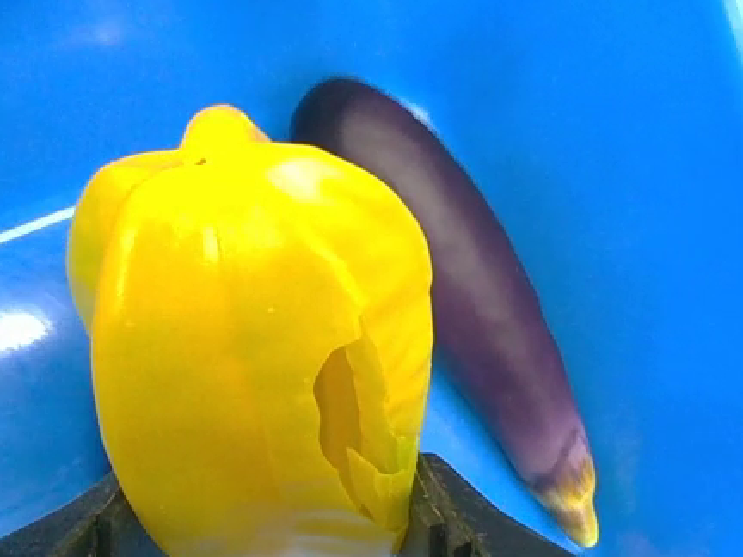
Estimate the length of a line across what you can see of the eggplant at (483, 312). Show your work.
Physical size ≈ 17.8 cm
Edges: (329, 79), (594, 478)
Size in the image = sqrt((594 - 329)^2 + (478 - 79)^2) = 479 px
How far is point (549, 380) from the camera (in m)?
0.272
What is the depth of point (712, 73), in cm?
19.7
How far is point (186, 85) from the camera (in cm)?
21.8
